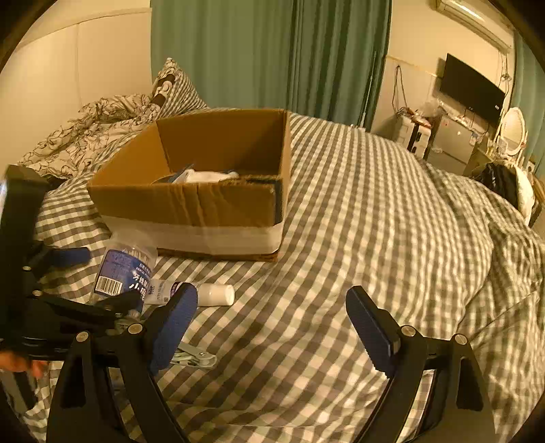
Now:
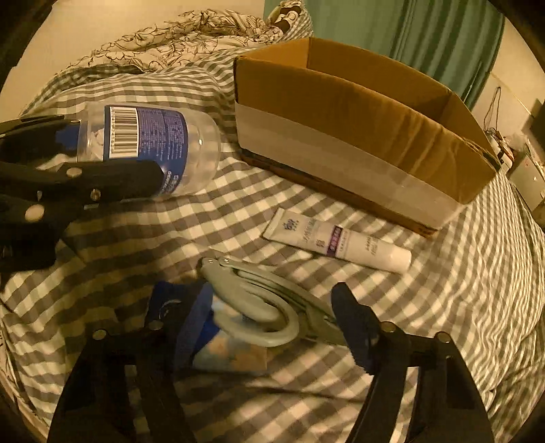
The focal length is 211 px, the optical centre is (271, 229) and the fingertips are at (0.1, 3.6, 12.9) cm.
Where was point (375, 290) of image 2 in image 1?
[207, 321]
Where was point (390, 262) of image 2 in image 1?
[210, 299]
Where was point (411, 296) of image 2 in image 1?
[240, 319]
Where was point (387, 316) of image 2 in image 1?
[219, 340]
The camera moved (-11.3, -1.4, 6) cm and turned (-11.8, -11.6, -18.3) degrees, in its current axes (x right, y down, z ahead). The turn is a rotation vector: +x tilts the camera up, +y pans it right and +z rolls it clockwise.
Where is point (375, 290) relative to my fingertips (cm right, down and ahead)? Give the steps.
In image 1: (207, 321)
Lens distortion: too large to triangulate
Depth by eye: about 13.3 cm
Right of the camera: about 7.4 cm
Down from the camera: about 4.4 cm
From the fingertips = (right, down, depth) - fingertips = (7.4, 4.4, 13.3) - (0.1, 3.6, 12.9) = (7.3, 0.8, 0.4) cm
If I closed now, would that point be between the fingertips? no
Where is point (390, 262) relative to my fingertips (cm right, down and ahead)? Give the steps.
In image 1: (210, 299)
Lens distortion: too large to triangulate
Depth by eye: about 13.5 cm
Right of the camera: about 8.6 cm
Down from the camera: about 2.4 cm
From the fingertips = (right, down, depth) - fingertips = (8.6, 2.4, 13.5) - (0.1, 3.6, 12.9) = (8.5, -1.2, 0.6) cm
If I closed now, would that point be between the fingertips? no
